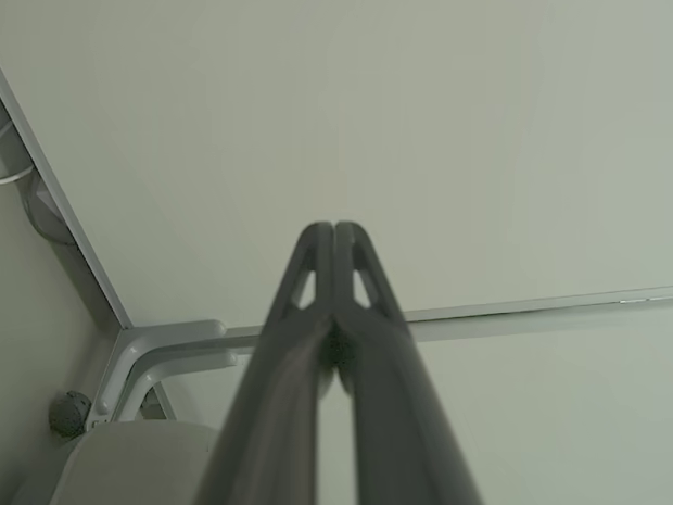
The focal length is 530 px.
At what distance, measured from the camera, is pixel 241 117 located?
0.698m

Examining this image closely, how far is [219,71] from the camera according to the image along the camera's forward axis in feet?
2.156

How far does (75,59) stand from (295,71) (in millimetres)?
279

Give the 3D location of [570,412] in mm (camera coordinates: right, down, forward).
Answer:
(466, 316, 1072)

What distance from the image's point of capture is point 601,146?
71.0cm

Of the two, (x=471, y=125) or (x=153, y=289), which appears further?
(x=153, y=289)

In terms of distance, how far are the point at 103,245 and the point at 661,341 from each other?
96.5 cm

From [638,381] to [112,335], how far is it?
1.005m

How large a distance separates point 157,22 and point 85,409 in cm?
59.9

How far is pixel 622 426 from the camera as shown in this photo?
43.17 inches

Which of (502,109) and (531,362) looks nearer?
(502,109)

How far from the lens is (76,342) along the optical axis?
91.9 cm

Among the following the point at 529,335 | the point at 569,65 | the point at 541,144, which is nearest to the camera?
the point at 569,65

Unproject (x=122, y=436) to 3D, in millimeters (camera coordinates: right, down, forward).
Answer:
(-277, 237, 714)

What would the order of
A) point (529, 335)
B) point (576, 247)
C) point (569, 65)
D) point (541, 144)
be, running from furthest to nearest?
point (529, 335) → point (576, 247) → point (541, 144) → point (569, 65)

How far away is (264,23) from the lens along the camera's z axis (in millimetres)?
618

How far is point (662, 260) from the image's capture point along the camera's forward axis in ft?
2.734

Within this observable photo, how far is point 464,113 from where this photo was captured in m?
0.687

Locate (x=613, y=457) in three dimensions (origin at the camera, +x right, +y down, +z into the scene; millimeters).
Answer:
(600, 442, 1165)

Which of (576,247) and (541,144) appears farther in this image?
(576,247)

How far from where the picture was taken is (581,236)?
80.8 centimetres

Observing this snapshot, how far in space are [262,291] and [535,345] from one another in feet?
1.620

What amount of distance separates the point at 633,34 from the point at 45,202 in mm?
873
